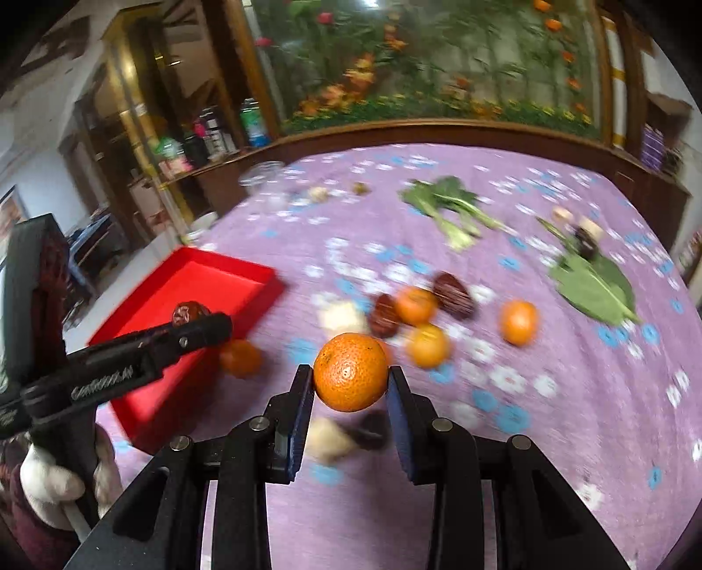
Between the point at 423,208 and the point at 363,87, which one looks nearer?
the point at 423,208

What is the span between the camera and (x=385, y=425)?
0.572 ft

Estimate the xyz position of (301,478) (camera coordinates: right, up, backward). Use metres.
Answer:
(-0.031, -0.122, -0.156)

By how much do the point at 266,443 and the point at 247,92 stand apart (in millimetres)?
1885

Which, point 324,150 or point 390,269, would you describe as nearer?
point 390,269

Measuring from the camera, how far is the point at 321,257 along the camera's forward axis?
331 millimetres

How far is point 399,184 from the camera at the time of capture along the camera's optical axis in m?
0.449

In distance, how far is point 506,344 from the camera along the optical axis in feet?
0.638

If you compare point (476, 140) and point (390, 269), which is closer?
point (390, 269)

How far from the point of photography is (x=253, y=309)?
0.861 ft

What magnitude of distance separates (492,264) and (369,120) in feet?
4.002

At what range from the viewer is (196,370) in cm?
21.2

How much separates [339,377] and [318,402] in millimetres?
101

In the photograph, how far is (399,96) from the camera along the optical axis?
3.314ft

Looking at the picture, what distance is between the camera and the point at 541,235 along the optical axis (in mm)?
280

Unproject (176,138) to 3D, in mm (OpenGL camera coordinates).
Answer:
(-1349, 1299, -1521)

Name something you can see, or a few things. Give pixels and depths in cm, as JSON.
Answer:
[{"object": "date", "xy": [186, 312], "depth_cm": 16.3}, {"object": "loose orange", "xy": [240, 358], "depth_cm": 21.5}, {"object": "tray", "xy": [210, 281], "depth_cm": 34.5}]

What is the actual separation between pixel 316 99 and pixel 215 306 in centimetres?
135.1
